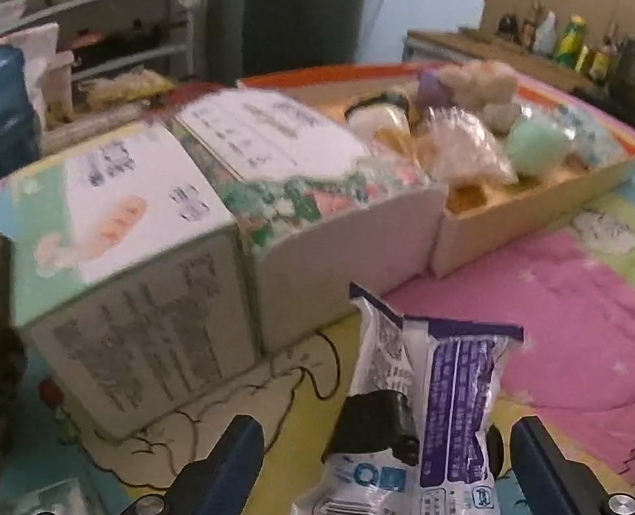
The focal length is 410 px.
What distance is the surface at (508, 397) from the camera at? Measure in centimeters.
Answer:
13.9 cm
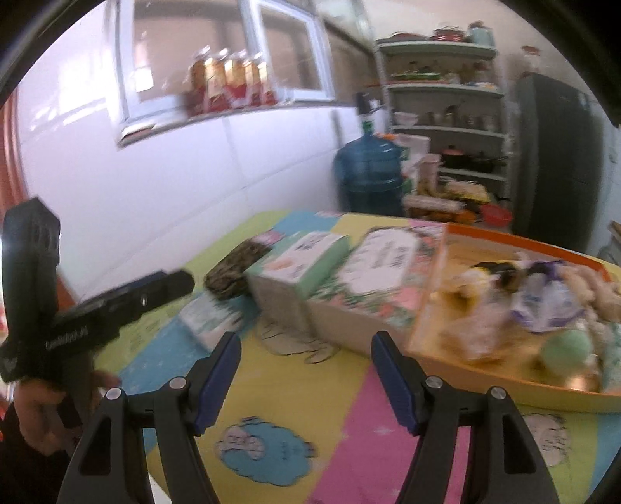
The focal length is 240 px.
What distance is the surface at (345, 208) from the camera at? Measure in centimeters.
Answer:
105.3 cm
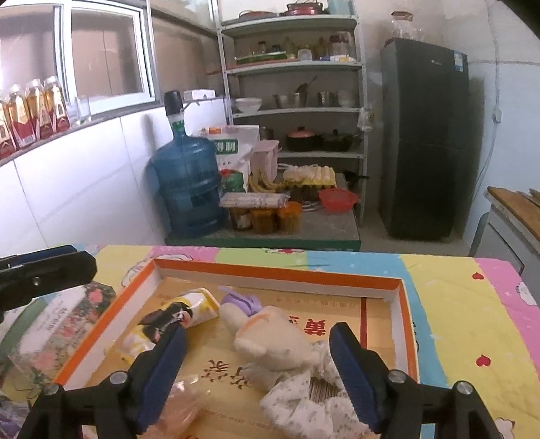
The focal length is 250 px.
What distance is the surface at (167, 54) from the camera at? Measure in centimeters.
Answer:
120.5 cm
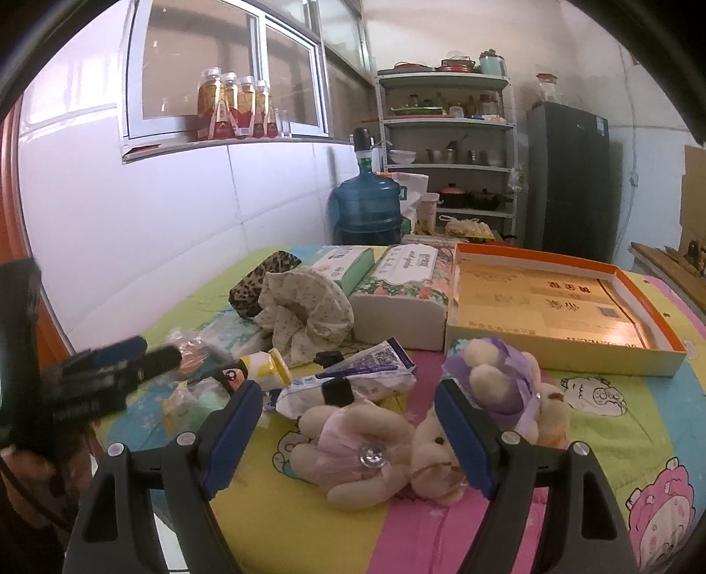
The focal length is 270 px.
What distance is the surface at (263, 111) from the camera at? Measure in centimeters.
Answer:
54.3 cm
